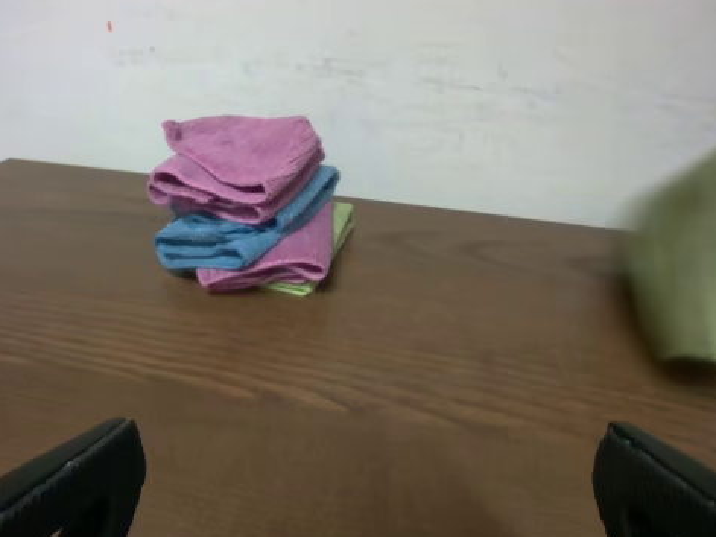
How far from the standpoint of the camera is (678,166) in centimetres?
57.7

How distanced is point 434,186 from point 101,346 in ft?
1.402

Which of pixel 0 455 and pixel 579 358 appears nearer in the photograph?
pixel 0 455

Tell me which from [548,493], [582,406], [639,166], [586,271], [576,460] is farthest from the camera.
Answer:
[639,166]

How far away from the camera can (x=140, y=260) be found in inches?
18.65

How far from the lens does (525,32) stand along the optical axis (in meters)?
0.545

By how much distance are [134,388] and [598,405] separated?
1.045ft

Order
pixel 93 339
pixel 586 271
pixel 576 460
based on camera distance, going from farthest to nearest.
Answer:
pixel 586 271 > pixel 93 339 > pixel 576 460

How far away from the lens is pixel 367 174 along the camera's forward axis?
0.644 meters

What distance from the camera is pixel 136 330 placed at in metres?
0.383

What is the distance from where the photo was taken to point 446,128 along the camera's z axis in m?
0.603

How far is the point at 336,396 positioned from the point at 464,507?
0.109m

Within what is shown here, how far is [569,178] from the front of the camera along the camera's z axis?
60.5 cm

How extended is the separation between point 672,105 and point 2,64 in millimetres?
846

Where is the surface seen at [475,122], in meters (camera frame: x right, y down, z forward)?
(0.141, -0.176, 0.595)

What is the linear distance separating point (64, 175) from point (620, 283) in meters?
0.678

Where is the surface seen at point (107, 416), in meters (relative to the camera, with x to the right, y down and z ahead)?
(-0.158, 0.093, 0.310)

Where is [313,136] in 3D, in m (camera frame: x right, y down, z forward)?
(-0.040, -0.119, 0.447)

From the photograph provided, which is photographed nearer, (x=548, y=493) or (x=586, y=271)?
(x=548, y=493)

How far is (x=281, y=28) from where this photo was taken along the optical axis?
586 millimetres

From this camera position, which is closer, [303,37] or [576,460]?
[576,460]

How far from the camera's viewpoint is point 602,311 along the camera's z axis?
0.443m

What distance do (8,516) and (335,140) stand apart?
60.2 centimetres
